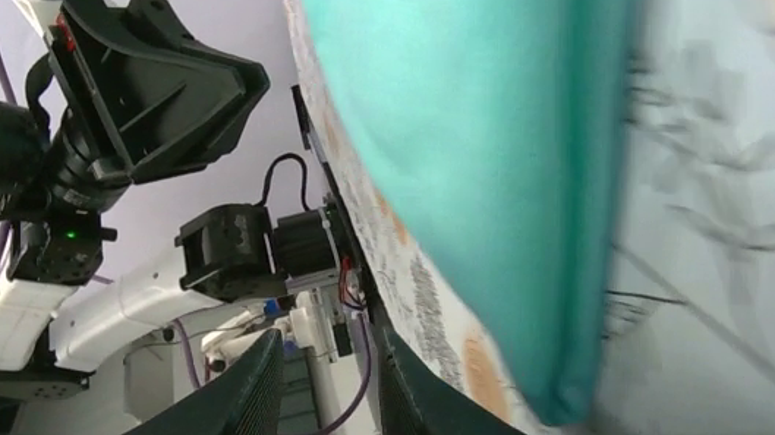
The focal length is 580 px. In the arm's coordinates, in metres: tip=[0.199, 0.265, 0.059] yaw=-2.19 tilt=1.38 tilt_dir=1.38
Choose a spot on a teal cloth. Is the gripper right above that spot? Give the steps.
Teal cloth: pixel (472, 28)
Spot straight below the gripper: (495, 304)
Gap right in the picture ≈ -0.027 m
Gap up in the picture ≈ 0.079 m
Picture right, in the arm's axes = (cos(yaw), sin(yaw)) = (cos(-2.19), sin(-2.19)) = (-0.580, -0.814)
Picture up, in the arm's axes = (-sin(yaw), cos(yaw)) = (0.814, -0.580)
Move = gap right × picture right + gap up × picture up = -0.027 × (-0.580, -0.814) + 0.079 × (0.814, -0.580) = (0.080, -0.024) m
Target = tip + move = (0.199, 0.265) + (0.080, -0.024) = (0.279, 0.241) m
Distance to move = √(0.080² + (-0.024)²) = 0.084 m
Lined up (within 0.02 m)? 0.084 ≥ 0.02, so no
